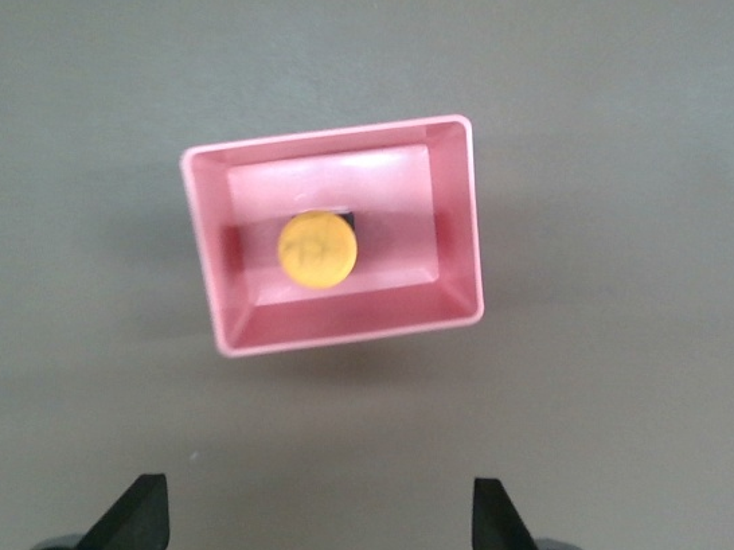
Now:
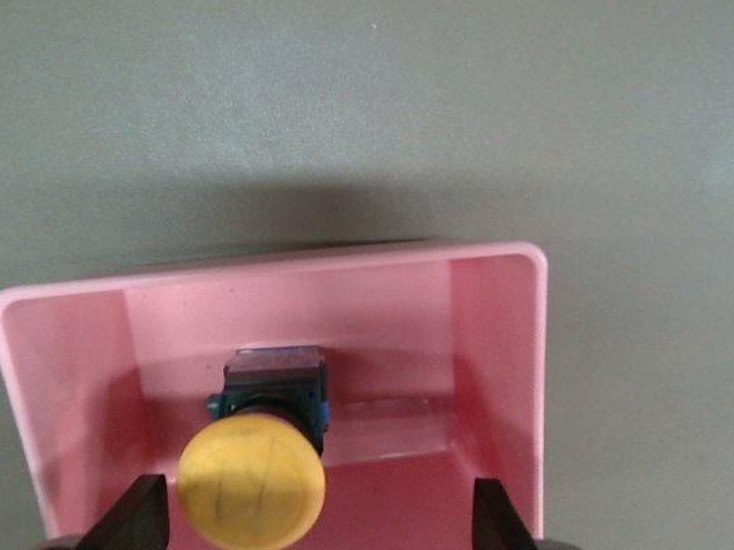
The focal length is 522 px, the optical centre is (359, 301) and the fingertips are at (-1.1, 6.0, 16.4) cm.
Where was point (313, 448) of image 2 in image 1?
[349, 229]
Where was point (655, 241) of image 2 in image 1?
[560, 136]
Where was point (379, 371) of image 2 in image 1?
[387, 229]
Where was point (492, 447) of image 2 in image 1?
[456, 258]
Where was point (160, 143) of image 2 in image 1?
[250, 84]
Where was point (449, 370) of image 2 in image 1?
[432, 225]
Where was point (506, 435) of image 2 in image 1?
[460, 239]
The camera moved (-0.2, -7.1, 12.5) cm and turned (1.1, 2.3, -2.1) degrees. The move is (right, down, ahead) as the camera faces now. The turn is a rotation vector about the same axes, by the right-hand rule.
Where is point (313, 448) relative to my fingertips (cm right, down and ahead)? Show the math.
Same point in image 1: (349, 229)
Lens distortion: small
Without the rotation = (349, 229) rotated by (-1.1, -2.3, 2.1) degrees = (331, 238)
Parallax in y = 238 − 448 = -210 px
Pixels from centre = 238 − 301 = -63 px
Depth = (focal length × move down − pixels from centre × move ahead) / parallax = (522 × (-7.1) − (-63) × 12.5) / (-210) = (-3706.2 − (-787.5)) / (-210) = -2918.7 / (-210) = 13.9 cm
Right of the camera = (x − centre x) × depth / focal length = (313 − 359) × 13.9 / 522 = -1.2 cm
Down from the camera = (y − centre y) × depth / focal length = (448 − 301) × 13.9 / 522 = 3.9 cm
Offset = (right, down, depth) − fingertips = (-1.2, 3.9, 13.9) − (-1.1, 6.0, 16.4) = (-0.1, -2.1, -2.5) cm
If I closed now, would that point be between the fingertips? no
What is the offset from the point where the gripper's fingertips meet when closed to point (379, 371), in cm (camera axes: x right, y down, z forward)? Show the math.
Same point in image 1: (387, 229)
Lens distortion: small
Without the rotation = (387, 229) rotated by (-1.1, -2.3, 2.1) degrees = (368, 240)
Parallax in y = 240 − 371 = -131 px
Pixels from centre = 240 − 301 = -61 px
Depth = (focal length × move down − pixels from centre × move ahead) / parallax = (522 × (-7.1) − (-61) × 12.5) / (-131) = (-3706.2 − (-762.5)) / (-131) = -2943.7 / (-131) = 22.5 cm
Right of the camera = (x − centre x) × depth / focal length = (379 − 359) × 22.5 / 522 = 0.9 cm
Down from the camera = (y − centre y) × depth / focal length = (371 − 301) × 22.5 / 522 = 3.0 cm
Offset = (right, down, depth) − fingertips = (0.9, 3.0, 22.5) − (-1.1, 6.0, 16.4) = (2.0, -3.0, 6.1) cm
If I closed now, would that point be between the fingertips? no
